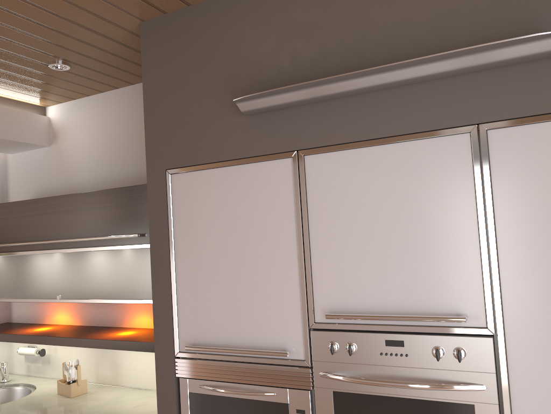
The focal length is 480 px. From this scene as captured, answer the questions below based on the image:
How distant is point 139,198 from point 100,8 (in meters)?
0.90

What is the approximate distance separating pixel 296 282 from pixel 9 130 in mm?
2230

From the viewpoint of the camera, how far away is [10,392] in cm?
303

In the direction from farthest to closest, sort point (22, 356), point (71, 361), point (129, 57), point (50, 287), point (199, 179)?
1. point (22, 356)
2. point (71, 361)
3. point (50, 287)
4. point (129, 57)
5. point (199, 179)

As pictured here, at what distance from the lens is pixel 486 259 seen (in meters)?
1.42

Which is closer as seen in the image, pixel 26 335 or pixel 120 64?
pixel 120 64

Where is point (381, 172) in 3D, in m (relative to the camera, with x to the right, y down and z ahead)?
(0.35, -0.11, 1.58)

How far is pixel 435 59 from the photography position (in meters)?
1.40

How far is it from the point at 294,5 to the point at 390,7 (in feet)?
1.17

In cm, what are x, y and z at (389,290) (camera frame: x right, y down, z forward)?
(37, 27, 156)

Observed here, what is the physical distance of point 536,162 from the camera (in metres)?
1.38

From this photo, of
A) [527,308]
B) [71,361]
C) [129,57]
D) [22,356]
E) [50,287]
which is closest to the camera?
[527,308]

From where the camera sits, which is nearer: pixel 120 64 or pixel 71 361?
pixel 120 64

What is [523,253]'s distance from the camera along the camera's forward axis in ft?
4.55

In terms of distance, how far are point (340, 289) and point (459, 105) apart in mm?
703

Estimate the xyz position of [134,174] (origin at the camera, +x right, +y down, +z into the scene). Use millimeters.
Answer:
(-839, -194, 2844)

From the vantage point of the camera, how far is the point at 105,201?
8.26 feet

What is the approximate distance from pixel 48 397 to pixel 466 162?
2583 mm

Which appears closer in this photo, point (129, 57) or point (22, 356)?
point (129, 57)

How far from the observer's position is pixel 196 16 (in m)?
1.93

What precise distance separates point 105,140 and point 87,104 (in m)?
0.29

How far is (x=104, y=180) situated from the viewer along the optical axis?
9.68ft

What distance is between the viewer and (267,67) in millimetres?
1774
